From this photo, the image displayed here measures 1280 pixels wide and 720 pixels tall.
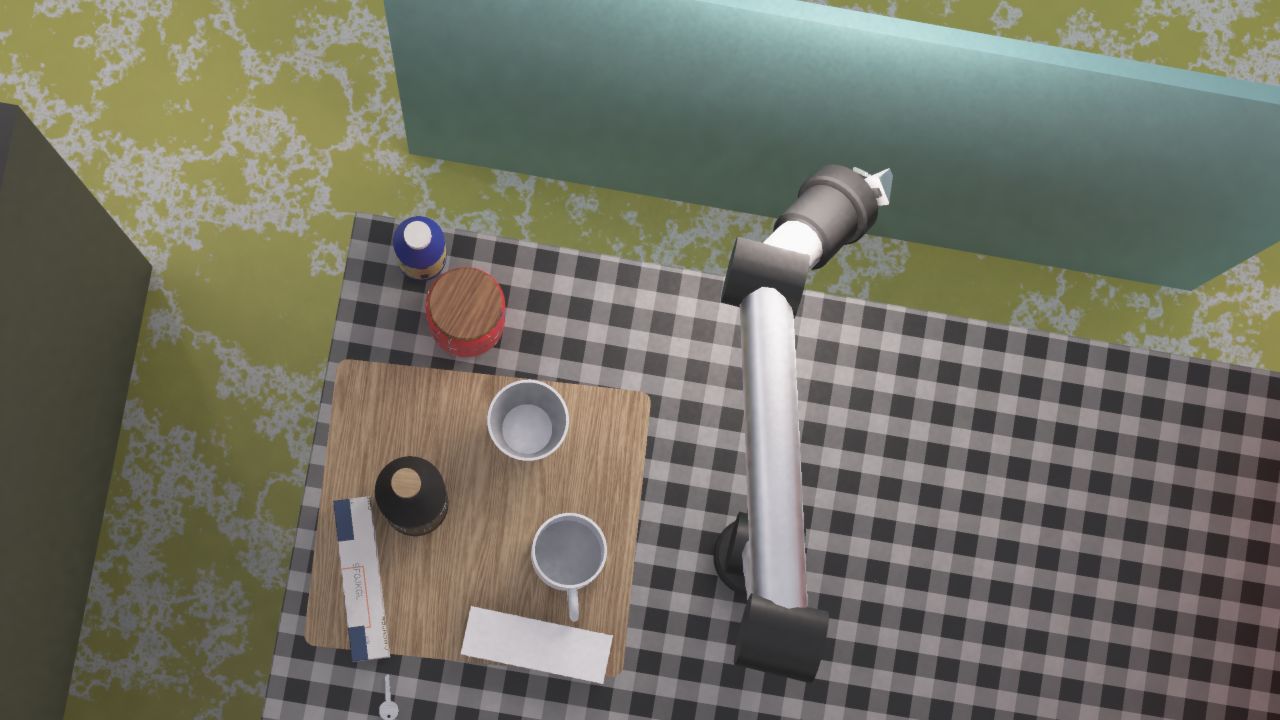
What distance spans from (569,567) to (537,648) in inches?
4.12

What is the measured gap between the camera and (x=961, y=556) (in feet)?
9.329

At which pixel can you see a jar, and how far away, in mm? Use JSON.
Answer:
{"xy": [465, 311], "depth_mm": 2720}

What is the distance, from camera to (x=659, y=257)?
145.32 inches

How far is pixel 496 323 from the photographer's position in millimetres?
2728

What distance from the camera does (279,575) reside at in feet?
11.798

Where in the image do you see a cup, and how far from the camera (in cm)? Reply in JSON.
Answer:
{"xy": [528, 420], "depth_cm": 283.1}

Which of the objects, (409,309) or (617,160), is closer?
(409,309)

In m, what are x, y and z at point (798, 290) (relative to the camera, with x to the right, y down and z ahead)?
(0.158, -0.069, 2.427)

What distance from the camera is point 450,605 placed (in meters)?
2.802

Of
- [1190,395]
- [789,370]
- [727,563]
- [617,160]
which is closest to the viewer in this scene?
[789,370]

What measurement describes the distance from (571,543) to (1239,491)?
79.1 cm

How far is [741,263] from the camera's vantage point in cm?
242.7

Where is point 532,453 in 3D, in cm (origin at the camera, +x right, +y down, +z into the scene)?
(-12.5, 10.8, 282.2)

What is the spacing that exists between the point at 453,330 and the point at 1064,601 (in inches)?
30.78

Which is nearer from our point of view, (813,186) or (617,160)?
(813,186)

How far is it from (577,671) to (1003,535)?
52.5 centimetres

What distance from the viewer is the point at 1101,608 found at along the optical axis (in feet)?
9.334

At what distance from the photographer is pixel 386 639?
2754 millimetres
